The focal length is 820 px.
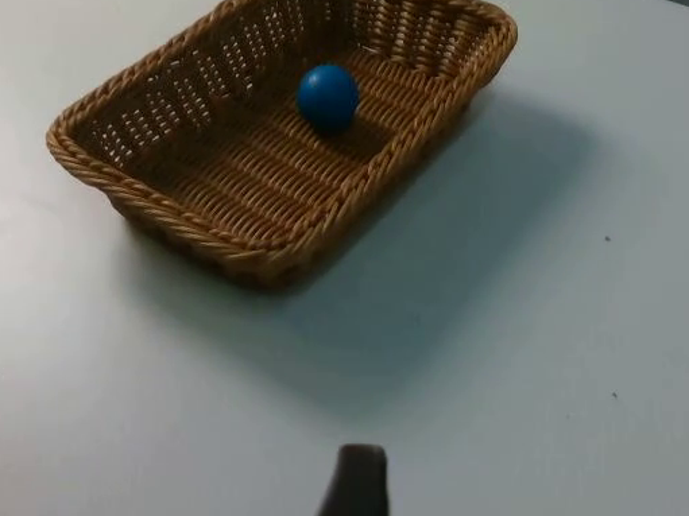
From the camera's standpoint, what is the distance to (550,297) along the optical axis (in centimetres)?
50.2

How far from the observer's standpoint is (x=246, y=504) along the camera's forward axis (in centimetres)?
40.8

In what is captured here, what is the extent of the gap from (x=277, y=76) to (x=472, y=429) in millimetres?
328

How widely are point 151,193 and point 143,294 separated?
7.0cm

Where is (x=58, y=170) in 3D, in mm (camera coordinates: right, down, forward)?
(-200, -61, 579)

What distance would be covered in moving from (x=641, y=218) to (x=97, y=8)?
48.3cm

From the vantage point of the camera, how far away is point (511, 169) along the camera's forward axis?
58.0 centimetres

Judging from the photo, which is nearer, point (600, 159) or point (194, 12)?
point (600, 159)

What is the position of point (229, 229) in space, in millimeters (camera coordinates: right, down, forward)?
(-73, -18, 524)

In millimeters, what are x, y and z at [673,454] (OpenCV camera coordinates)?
(171, 102, 429)

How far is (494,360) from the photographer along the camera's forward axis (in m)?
0.469

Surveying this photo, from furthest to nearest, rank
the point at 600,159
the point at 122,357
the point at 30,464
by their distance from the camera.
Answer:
the point at 600,159 > the point at 122,357 > the point at 30,464

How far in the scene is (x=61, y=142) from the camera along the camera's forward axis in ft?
1.631

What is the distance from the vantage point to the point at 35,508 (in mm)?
407

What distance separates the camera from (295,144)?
1.904ft

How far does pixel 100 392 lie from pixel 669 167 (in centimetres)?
40.7

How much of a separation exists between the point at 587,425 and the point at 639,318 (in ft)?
0.282

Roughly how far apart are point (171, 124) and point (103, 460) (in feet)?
0.815

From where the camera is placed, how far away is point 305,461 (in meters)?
0.425

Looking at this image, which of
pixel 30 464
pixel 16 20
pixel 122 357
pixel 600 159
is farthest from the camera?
pixel 16 20

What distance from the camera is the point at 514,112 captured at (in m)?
0.624

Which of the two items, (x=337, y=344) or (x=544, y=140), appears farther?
(x=544, y=140)

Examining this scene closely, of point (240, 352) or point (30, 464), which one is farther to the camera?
point (240, 352)
